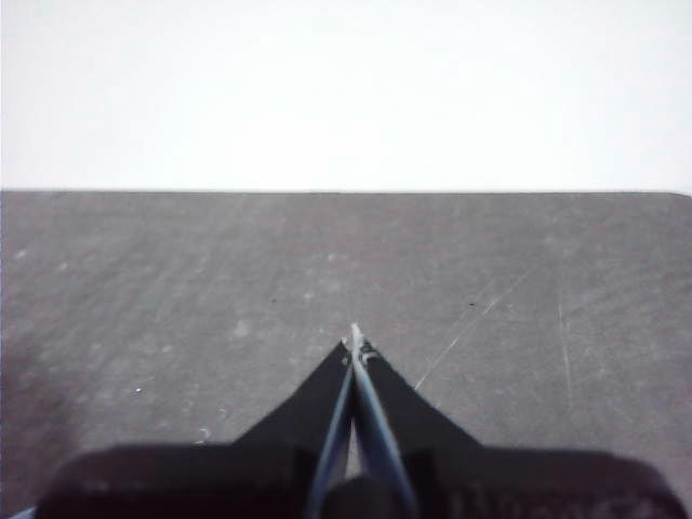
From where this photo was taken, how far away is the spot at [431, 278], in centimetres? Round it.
approx. 59 cm
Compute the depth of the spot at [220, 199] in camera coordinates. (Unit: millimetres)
approx. 799 mm
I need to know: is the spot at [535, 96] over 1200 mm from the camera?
no
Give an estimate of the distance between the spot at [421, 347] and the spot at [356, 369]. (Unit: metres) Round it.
approx. 0.40 m
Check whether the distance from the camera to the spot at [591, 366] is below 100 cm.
yes
